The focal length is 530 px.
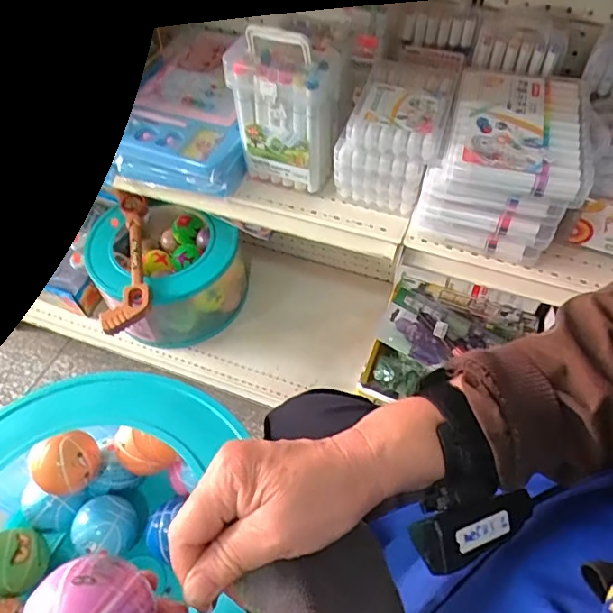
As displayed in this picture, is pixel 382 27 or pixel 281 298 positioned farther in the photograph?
pixel 281 298

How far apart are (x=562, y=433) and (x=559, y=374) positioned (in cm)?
3.3

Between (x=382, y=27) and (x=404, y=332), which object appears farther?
(x=404, y=332)

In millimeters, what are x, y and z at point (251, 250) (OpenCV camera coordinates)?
(-136, -138, 1298)

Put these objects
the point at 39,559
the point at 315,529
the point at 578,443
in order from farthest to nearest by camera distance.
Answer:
the point at 39,559
the point at 578,443
the point at 315,529

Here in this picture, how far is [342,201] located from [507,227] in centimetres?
21.2

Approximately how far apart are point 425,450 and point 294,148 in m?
0.47

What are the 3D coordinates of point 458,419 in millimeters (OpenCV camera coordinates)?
(83, 62, 288)

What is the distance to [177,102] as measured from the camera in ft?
2.52

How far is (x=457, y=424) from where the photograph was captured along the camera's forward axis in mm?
286

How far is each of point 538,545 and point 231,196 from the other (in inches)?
21.37

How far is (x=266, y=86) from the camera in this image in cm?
60.1

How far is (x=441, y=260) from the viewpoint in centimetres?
63.4

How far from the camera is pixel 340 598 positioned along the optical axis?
271mm

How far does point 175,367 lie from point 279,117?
2.096ft

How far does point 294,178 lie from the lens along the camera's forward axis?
69.7 centimetres

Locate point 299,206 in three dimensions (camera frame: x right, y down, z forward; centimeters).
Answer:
(-0.9, -13.2, 70.0)

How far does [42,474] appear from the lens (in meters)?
0.50

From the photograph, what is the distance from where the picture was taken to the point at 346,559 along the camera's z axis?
0.29 meters

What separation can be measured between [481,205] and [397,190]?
10.8 cm

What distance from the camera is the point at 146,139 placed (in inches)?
27.77

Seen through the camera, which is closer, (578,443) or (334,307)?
(578,443)

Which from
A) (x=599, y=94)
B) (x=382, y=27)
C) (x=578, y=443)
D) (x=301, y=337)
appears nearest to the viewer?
(x=578, y=443)
